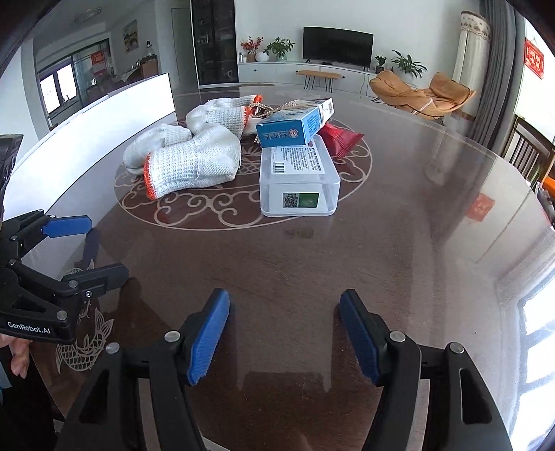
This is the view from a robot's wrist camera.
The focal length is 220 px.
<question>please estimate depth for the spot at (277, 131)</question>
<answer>0.181 m</answer>
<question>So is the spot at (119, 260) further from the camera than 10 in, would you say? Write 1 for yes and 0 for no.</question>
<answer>0</answer>
